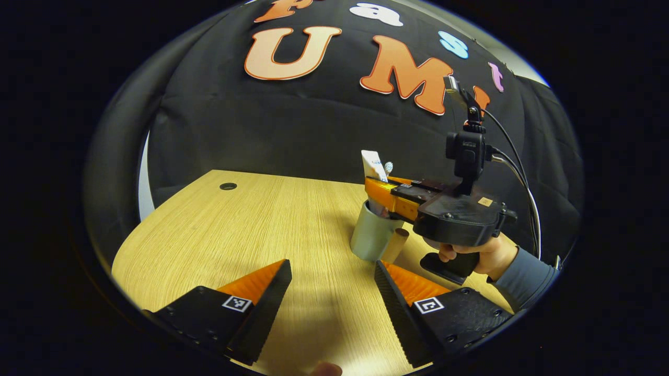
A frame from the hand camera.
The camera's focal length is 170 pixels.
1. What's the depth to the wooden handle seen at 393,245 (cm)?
21.6 centimetres.
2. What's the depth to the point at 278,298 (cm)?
9.8 centimetres.
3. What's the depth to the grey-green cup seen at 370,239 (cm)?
27.0 centimetres.
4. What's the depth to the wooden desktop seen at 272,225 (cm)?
33.6 centimetres.
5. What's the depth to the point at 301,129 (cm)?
51.8 centimetres.
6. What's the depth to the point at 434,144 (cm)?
59.1 centimetres.
